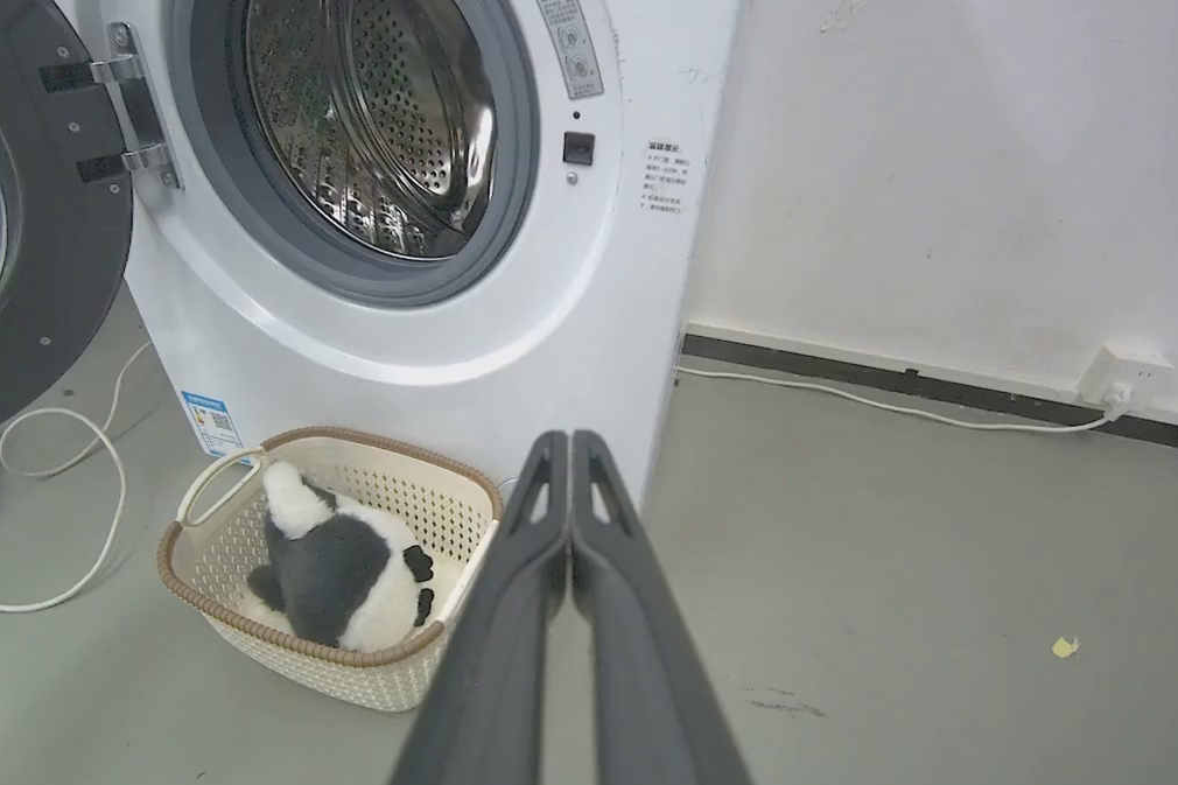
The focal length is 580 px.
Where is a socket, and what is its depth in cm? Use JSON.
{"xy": [1126, 365], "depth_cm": 85.6}
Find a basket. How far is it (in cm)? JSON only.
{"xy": [395, 476], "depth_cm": 66.9}
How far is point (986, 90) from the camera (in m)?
0.740
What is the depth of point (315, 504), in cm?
60.8
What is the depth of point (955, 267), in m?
0.881
